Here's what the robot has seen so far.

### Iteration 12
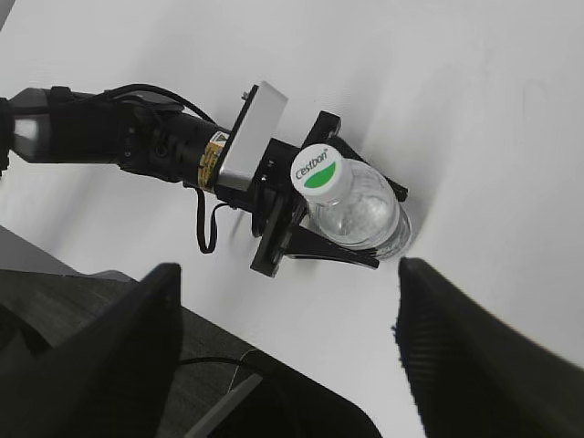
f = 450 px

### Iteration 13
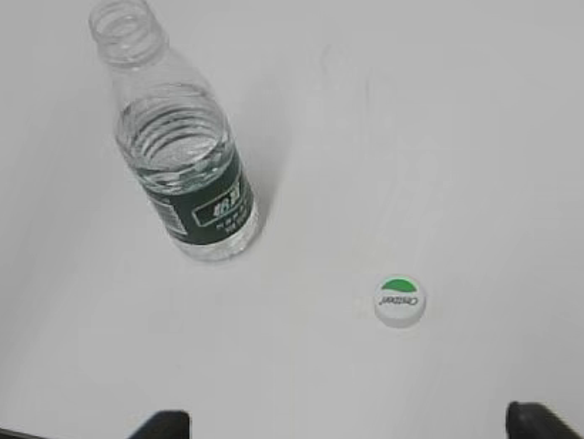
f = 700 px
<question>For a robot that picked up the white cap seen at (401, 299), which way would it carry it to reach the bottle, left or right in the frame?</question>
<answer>left</answer>
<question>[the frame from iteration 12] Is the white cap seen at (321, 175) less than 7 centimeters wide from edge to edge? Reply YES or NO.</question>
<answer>YES</answer>
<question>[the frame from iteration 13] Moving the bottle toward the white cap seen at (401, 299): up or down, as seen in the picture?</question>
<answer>down</answer>
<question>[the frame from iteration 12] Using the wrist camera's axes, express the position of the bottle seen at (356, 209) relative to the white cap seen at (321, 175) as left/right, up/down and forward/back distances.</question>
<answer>2.6 centimeters to the right, 2.0 centimeters down, 4.4 centimeters forward</answer>
